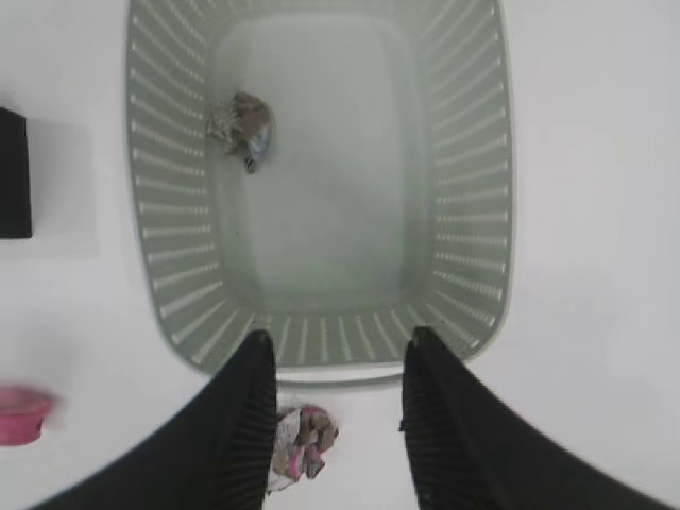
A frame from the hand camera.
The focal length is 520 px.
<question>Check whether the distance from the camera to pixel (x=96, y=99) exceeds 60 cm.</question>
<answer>no</answer>
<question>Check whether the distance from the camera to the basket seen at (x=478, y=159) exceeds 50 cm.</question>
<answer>no</answer>
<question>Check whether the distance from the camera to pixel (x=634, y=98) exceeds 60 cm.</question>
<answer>no</answer>
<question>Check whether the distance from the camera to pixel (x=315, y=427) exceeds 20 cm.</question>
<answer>yes</answer>
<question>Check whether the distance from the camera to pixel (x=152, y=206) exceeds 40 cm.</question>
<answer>no</answer>
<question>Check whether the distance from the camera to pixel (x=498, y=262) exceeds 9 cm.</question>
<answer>yes</answer>
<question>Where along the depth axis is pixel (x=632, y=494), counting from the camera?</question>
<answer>It's roughly 6.2 cm from the lens.</answer>
